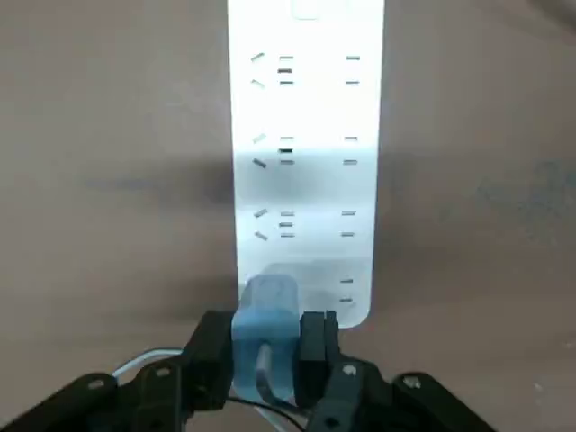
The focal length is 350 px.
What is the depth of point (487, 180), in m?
0.219
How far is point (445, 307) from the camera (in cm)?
23.8
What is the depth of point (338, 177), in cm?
19.6
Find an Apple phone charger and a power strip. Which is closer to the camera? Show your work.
Apple phone charger: at (266, 304), depth ≈ 13.1 cm
Power strip: at (307, 161), depth ≈ 19.3 cm
Compare the depths: 13.1 < 19.3
Closer to the camera: Apple phone charger
